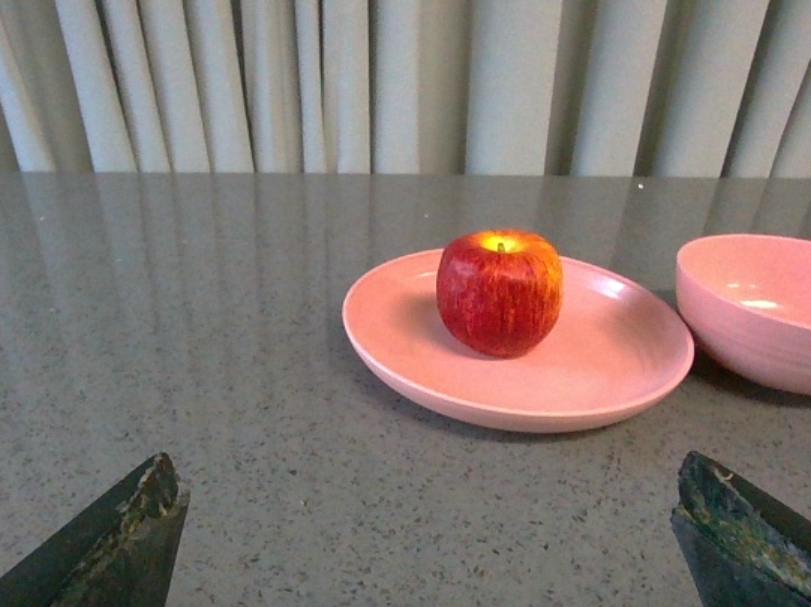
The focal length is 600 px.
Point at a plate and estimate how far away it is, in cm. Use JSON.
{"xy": [619, 348], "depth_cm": 35.3}
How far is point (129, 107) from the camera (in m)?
0.67
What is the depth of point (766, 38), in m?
0.64
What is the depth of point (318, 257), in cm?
49.1
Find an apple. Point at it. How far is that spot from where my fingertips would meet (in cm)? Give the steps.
Where the fingertips would meet: at (416, 461), depth ≈ 10.2 cm
Apple: at (499, 275), depth ≈ 30.9 cm
Forward = object depth - fingertip depth = 30.9 - 10.2 = 20.7 cm
Right of the fingertips ≈ 6.1 cm
Down from the fingertips ≈ -5.3 cm
Total distance = sqrt(forward^2 + right^2 + down^2) = sqrt(20.7^2 + 6.1^2 + (-5.3)^2) = 22.2 cm
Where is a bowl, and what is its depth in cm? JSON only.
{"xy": [759, 296], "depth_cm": 38.7}
